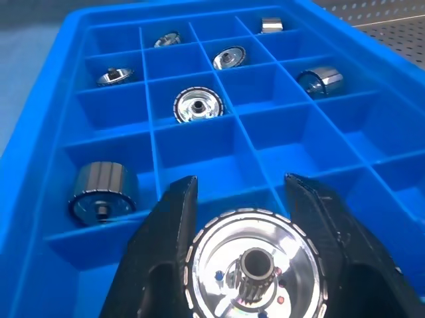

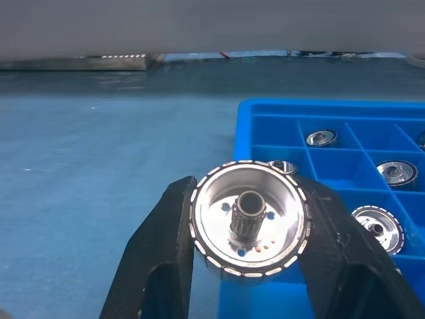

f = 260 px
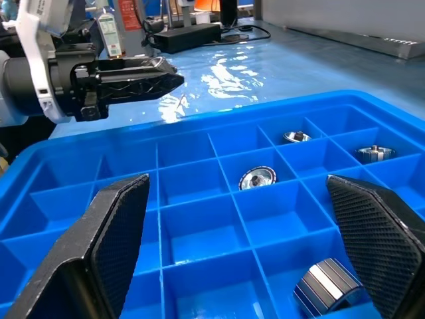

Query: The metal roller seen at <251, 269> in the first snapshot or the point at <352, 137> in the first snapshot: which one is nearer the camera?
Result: Going with the metal roller seen at <251, 269> in the first snapshot.
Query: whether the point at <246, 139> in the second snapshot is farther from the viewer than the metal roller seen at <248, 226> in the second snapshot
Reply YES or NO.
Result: YES.
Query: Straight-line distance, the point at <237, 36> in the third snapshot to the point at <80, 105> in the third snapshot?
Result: roughly 79.8 cm
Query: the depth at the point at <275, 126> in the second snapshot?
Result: Around 28.3 cm.
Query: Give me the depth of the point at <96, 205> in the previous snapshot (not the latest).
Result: It's about 24.6 cm away.
